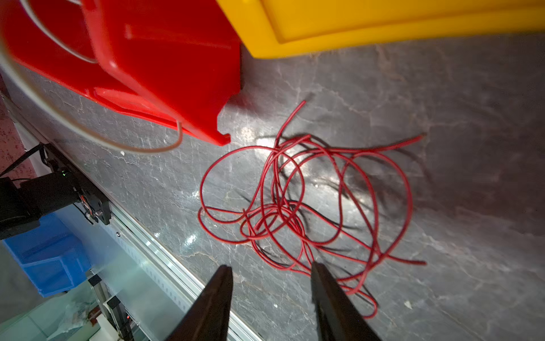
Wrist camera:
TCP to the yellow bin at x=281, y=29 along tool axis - 21 mm
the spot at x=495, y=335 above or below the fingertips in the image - below
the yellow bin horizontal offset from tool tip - right 4 mm
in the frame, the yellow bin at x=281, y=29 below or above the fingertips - above
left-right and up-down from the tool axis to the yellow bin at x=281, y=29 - right 4 mm; up 98 mm
